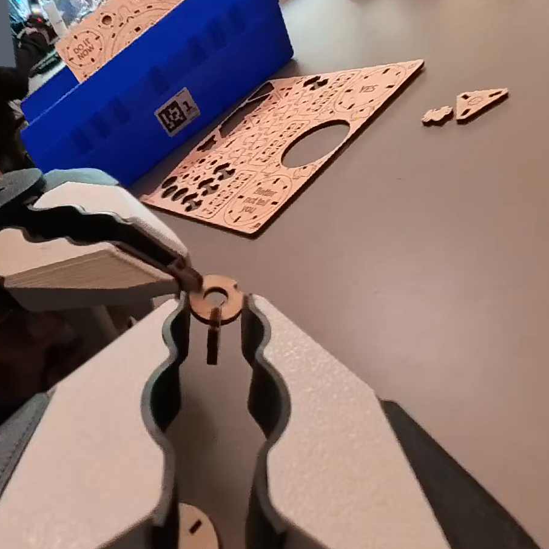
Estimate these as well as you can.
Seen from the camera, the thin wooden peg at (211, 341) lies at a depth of 14 cm.
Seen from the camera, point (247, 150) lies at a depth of 43 cm.
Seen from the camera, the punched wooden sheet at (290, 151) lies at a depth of 39 cm.
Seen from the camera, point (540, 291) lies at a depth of 20 cm.
